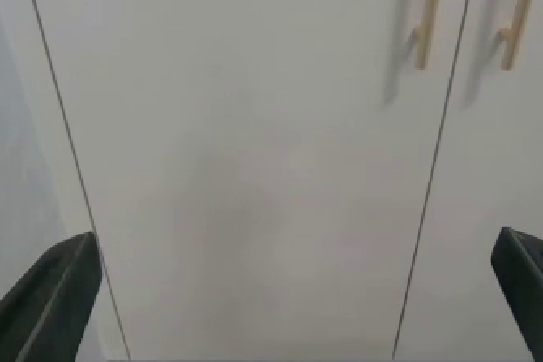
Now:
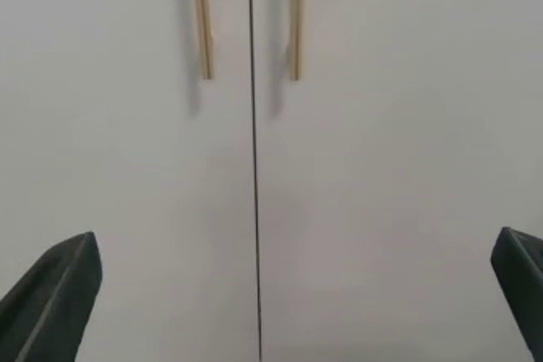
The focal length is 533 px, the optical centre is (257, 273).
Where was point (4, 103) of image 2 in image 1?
[198, 92]
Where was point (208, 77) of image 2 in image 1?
[420, 66]
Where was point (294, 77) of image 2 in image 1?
[506, 65]
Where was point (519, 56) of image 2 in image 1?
out of view
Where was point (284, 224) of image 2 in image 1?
[448, 213]
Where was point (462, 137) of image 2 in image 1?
out of view
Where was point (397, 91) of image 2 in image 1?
out of view
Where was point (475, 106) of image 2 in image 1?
out of view
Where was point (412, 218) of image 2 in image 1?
out of view
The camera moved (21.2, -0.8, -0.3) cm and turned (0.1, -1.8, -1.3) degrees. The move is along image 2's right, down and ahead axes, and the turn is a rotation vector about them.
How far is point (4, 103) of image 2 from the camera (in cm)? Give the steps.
Match in image 1: (198, 92)
Lens distortion: small
With the camera's turn undone = (198, 92) rotated by (-0.1, 1.8, 1.3) degrees = (219, 92)
Disparity in x = 219 - 4 = 215 px
Pixels from centre = 219 - 257 = -38 px
Depth = (focal length * move right - pixels from centre * move ahead) / disparity = (533 * 21.2 - (-38) * (-0.3)) / 215 = (11299.6 - 11.4) / 215 = 11288.2 / 215 = 52.5 cm
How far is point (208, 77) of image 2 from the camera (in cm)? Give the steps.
Match in image 1: (420, 66)
Lens distortion: small
With the camera's turn undone = (420, 66) rotated by (-0.1, 1.8, 1.3) degrees = (443, 69)
Disparity in x = 443 - 208 = 235 px
Pixels from centre = 443 - 257 = 186 px
Depth = (focal length * move right - pixels from centre * move ahead) / disparity = (533 * 21.2 - 186 * (-0.3)) / 235 = (11299.6 - (-55.8)) / 235 = 11355.4 / 235 = 48.3 cm
